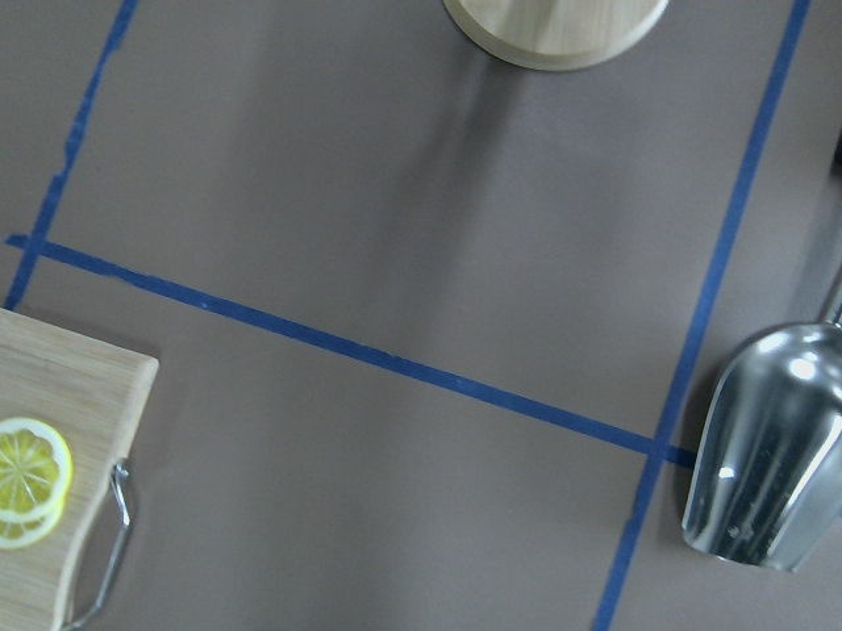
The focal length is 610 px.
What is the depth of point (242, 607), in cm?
36.2
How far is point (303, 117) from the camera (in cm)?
37.9
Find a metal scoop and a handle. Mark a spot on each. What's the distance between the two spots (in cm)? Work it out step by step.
Metal scoop: pixel (765, 498), depth ≈ 33.9 cm
Handle: pixel (119, 472), depth ≈ 35.8 cm
Offset across the image ≈ 37.0 cm
Depth offset = 35.8 - 33.9 = 1.9 cm
Straight-line distance = sqrt(offset across the image^2 + depth offset^2) = sqrt(37.0^2 + 1.9^2) = 37.0 cm
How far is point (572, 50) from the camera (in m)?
0.369
